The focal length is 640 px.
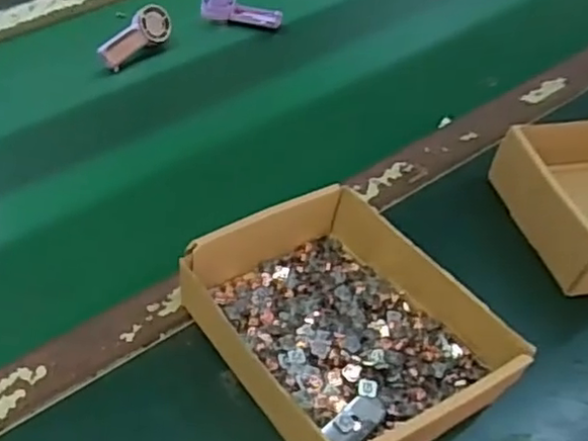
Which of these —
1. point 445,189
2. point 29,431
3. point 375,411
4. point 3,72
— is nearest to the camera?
point 29,431

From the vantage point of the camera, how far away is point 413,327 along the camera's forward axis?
0.443m

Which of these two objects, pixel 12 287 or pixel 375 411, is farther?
pixel 12 287

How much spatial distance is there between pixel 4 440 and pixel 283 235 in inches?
9.22

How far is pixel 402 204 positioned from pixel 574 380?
173 mm

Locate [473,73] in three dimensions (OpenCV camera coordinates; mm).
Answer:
(170, -146, 704)

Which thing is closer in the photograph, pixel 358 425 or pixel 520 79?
pixel 358 425

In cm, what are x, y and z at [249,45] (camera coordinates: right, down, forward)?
(-5.3, -19.5, 72.8)

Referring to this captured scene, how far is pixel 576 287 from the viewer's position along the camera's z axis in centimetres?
49.9

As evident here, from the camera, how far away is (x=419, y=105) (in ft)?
2.161

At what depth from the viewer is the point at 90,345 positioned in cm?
40.5

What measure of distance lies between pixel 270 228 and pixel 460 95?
305 millimetres

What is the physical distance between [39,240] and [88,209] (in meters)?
0.049

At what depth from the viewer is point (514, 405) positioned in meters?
0.431

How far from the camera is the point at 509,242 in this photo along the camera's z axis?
544 millimetres

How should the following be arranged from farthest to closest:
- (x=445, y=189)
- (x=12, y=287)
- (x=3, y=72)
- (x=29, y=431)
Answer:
(x=3, y=72) → (x=445, y=189) → (x=12, y=287) → (x=29, y=431)

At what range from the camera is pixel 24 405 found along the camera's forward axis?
367mm

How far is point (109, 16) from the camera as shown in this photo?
750mm

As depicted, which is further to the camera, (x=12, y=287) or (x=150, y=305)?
(x=12, y=287)

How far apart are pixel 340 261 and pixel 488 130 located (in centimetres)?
22.9

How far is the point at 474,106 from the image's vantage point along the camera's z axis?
0.664 m

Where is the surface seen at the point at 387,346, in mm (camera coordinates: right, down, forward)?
(55, 80, 425)

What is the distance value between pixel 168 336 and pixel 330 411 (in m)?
0.114
